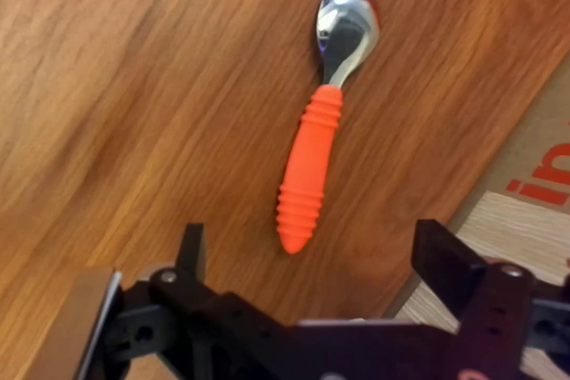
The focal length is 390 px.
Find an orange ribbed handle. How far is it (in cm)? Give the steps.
Pixel: (301, 197)
Opposite edges: (289, 253), (324, 85)
Size in pixels = √((324 - 289)² + (253 - 85)²) = 172 px
Physical size ≈ 8.5 cm
Depth = focal length × physical size / size in pixels = 390 × 8.5 / 172 = 19.3 cm
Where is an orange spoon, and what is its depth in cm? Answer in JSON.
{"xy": [348, 28], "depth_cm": 17.6}
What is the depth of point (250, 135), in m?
0.192
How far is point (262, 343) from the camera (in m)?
0.082
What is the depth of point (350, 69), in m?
0.185
